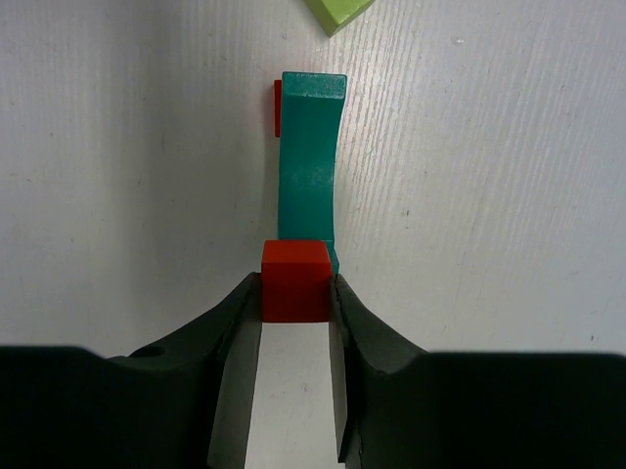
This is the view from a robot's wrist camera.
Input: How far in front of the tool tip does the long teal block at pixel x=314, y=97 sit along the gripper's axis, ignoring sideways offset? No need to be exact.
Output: The long teal block at pixel x=314, y=97 lies ahead of the gripper tips, along the gripper axis, by 5 centimeters.
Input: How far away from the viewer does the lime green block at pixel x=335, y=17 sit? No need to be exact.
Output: The depth of the lime green block at pixel x=335, y=17 is 16 centimeters.
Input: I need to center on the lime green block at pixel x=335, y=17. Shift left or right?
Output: Aligning the TCP with the lime green block at pixel x=335, y=17 requires a shift to the right.
